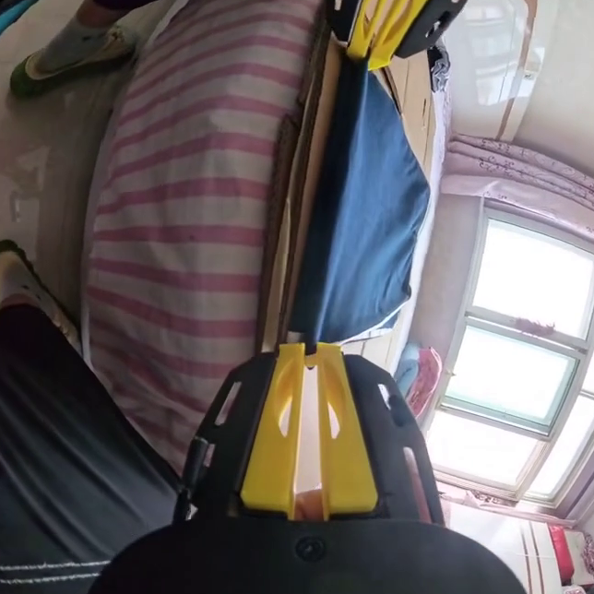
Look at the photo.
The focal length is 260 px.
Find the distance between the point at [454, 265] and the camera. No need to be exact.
Somewhere near 280 cm.
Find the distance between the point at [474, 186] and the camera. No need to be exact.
Somewhere near 242 cm.
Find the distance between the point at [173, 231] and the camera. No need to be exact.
Somewhere near 30 cm.
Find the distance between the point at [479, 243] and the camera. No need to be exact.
Somewhere near 269 cm.
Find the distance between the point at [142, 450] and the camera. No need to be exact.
Somewhere near 22 cm.
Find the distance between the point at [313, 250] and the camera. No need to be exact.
Somewhere near 29 cm.
